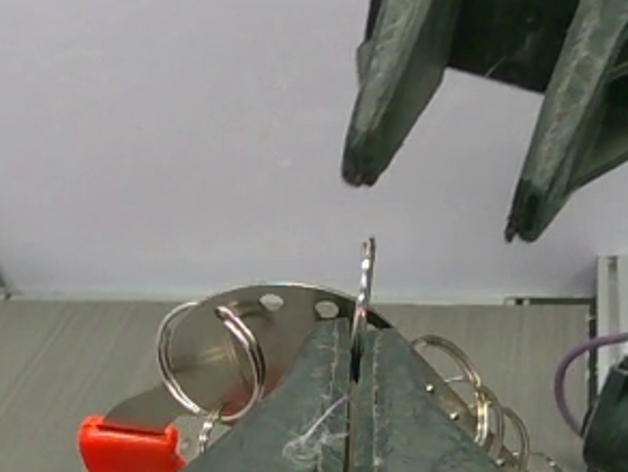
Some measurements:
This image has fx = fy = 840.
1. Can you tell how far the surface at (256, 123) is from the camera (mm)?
It's about 819mm away.
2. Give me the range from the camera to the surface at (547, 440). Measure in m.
Around 0.663m.
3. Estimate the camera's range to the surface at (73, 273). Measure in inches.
Maybe 39.8in.
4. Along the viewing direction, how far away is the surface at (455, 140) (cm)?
77.8cm.
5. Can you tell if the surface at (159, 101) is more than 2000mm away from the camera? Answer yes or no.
no
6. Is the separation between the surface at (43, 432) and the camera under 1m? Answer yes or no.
yes
